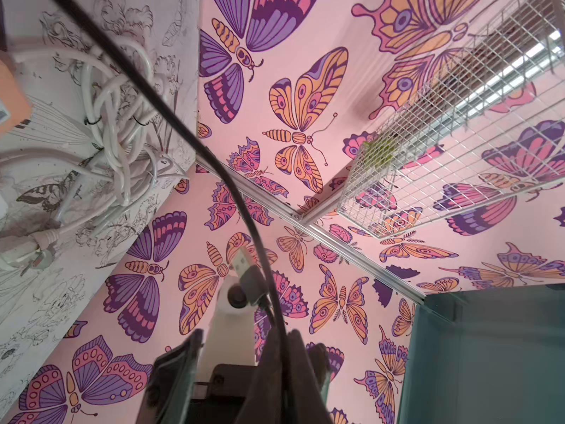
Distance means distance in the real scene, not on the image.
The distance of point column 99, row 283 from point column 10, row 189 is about 39.5 cm.
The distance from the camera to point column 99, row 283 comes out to 55.2 cm.
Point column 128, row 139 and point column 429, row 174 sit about 52.8 cm from each other.
